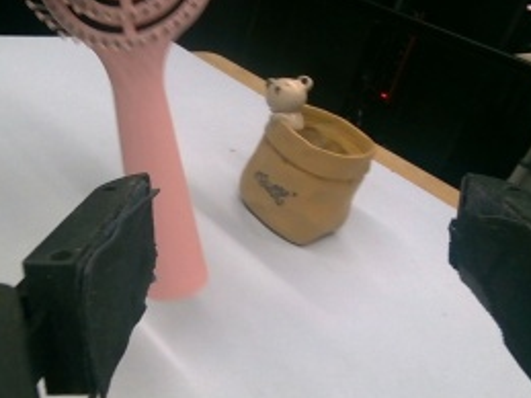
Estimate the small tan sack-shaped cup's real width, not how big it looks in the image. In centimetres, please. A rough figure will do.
7 centimetres
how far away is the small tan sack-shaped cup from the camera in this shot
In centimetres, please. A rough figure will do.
29 centimetres
